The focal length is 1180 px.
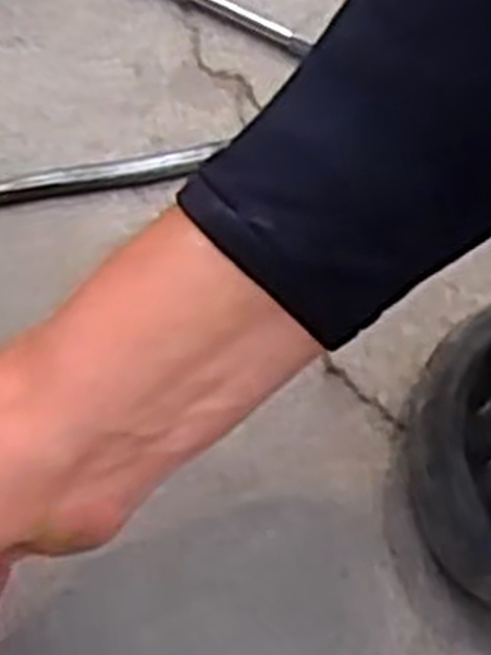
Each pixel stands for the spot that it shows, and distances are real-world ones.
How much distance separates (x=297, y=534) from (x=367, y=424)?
5.3cm

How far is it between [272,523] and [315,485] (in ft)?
0.076

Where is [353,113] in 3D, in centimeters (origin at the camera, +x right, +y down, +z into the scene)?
(2.9, -5.7, 31.4)

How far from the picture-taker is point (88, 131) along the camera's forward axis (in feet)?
1.739

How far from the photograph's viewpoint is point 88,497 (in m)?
0.332

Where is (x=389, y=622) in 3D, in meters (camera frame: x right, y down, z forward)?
(0.054, 0.110, 0.471)

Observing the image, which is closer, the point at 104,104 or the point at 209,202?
the point at 209,202

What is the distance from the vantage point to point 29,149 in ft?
1.712

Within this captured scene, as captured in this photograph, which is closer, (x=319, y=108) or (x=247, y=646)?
(x=319, y=108)

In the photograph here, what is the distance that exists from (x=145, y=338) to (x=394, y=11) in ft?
0.363

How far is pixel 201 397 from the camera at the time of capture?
0.331 meters

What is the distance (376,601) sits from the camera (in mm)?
473

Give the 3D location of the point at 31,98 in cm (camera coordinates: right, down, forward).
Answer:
(-9.9, -10.6, 53.2)

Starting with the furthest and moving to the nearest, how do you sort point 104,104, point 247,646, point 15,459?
point 104,104, point 247,646, point 15,459

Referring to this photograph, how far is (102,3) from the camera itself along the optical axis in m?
0.552

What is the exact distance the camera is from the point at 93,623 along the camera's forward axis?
1.496ft

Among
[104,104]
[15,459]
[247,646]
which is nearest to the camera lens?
[15,459]

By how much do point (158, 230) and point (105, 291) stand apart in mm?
23

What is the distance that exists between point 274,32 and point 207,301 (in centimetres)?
26.8

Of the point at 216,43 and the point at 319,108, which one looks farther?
the point at 216,43

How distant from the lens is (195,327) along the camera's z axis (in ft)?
1.057

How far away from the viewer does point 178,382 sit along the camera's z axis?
32.6 cm

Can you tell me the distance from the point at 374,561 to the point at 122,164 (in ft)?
0.643
